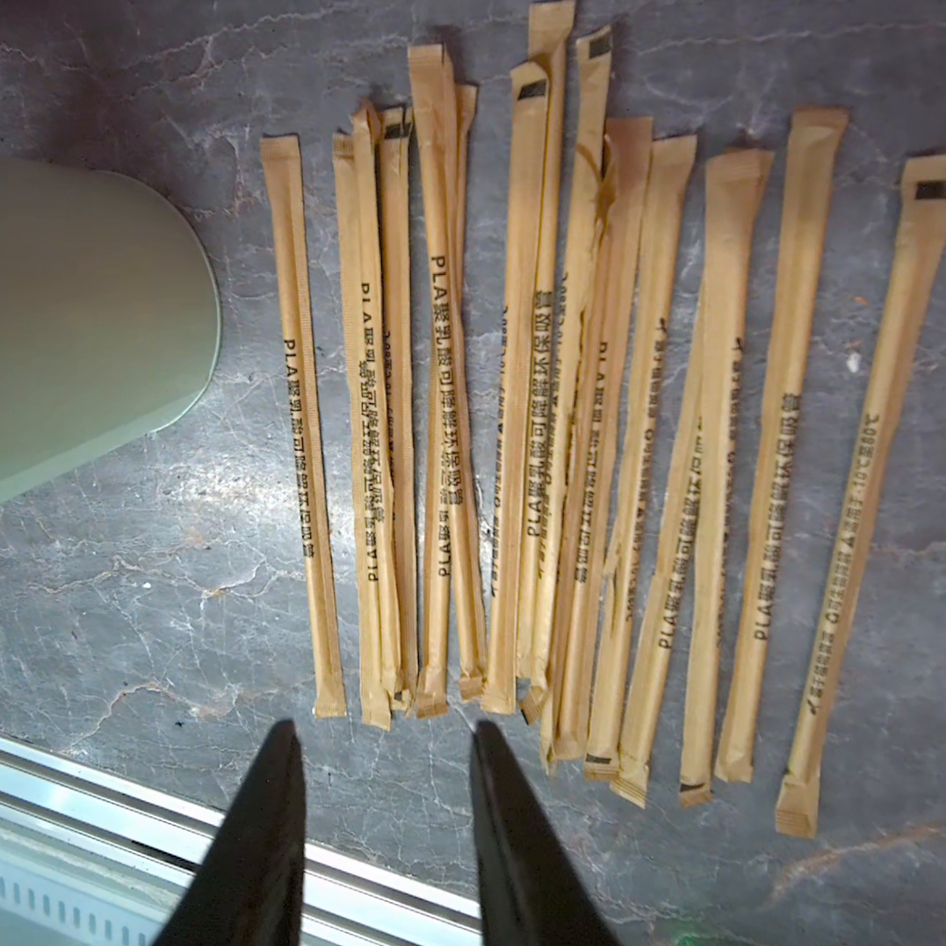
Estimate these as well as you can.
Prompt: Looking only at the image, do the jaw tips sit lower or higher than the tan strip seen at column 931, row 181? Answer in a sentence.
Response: In the image, the jaw tips appear lower than the tan strip seen at column 931, row 181.

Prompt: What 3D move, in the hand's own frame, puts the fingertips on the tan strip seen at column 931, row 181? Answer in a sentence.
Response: The fingertips will meet the tan strip seen at column 931, row 181 after a gripper-frame move of 166 millimeters to the right, 69 millimeters up and 134 millimeters forward.

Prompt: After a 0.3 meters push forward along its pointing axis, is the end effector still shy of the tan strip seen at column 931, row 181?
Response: nope

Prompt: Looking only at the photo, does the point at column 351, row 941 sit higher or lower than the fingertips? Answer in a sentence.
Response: The point at column 351, row 941 is lower in the photo.

